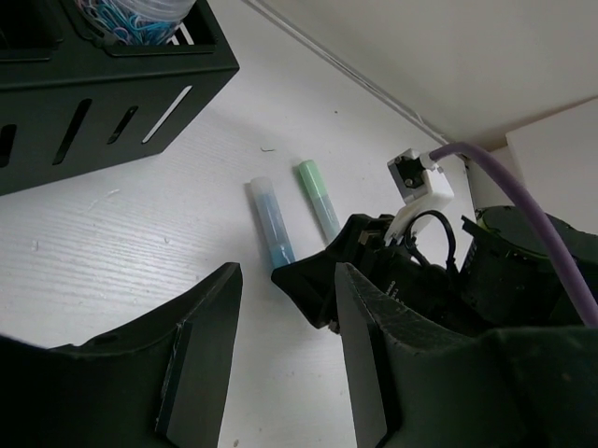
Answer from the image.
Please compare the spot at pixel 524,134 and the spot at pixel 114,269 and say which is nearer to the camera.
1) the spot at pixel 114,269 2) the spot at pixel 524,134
1)
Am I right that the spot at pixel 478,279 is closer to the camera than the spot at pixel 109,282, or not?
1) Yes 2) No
1)
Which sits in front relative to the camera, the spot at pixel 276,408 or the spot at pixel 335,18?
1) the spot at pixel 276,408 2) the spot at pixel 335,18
1)
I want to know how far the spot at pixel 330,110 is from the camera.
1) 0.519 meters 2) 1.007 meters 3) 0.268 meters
1)
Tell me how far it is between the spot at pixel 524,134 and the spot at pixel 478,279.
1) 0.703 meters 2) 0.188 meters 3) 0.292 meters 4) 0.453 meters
1)
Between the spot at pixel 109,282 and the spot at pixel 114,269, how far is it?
0.010 meters.
